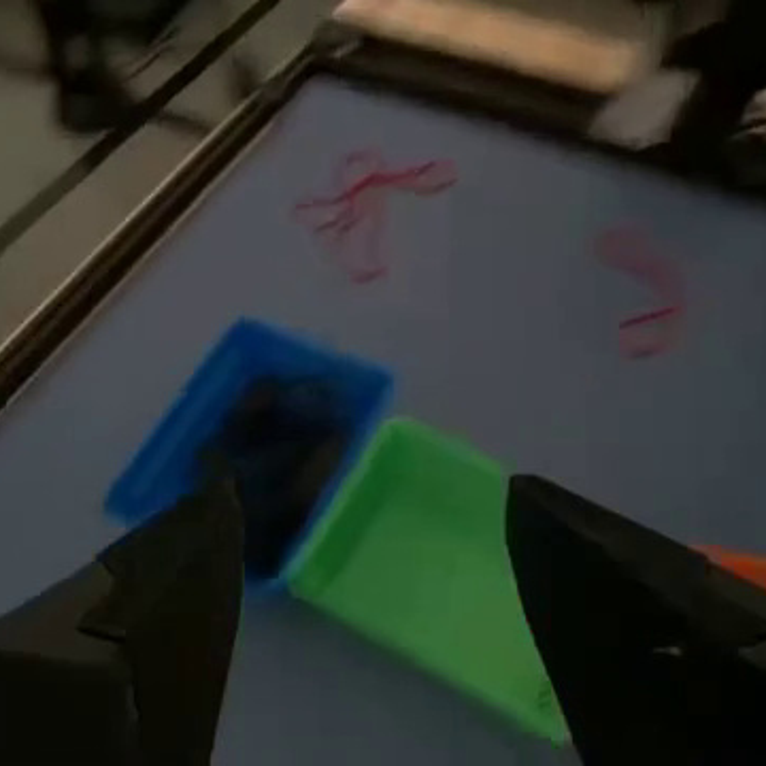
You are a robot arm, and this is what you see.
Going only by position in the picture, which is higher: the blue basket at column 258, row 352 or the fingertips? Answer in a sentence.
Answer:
The blue basket at column 258, row 352 is higher in the picture.
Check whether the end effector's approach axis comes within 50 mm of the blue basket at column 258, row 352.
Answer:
No.
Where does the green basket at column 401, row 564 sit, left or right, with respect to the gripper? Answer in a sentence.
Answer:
That's right.
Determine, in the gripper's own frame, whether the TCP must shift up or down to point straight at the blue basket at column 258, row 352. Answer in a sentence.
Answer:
Move the gripper down.
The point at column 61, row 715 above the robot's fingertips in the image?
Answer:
No.
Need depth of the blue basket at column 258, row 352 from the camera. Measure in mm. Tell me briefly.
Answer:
456 mm from the camera.
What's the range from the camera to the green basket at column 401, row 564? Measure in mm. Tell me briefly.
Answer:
Estimated at 409 mm.
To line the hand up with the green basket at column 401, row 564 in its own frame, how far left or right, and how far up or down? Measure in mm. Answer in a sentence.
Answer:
Shift 39 mm right and 182 mm down.
